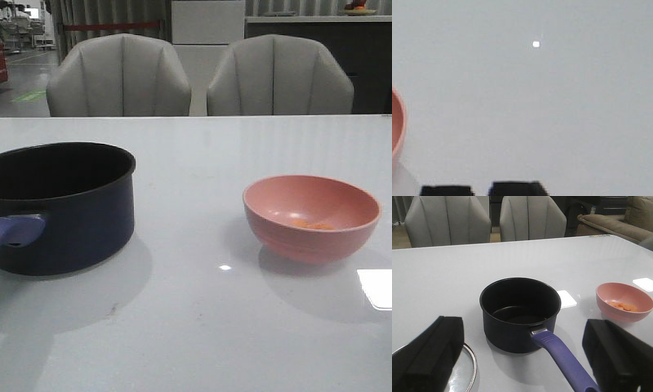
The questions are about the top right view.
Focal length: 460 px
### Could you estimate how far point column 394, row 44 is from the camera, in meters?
0.498 m

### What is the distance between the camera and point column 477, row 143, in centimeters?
40.0 cm

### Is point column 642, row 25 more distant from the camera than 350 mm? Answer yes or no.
yes

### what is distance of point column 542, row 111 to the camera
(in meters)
0.440 m

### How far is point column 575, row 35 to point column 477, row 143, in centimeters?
20.1 cm

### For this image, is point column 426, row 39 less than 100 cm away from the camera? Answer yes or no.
yes

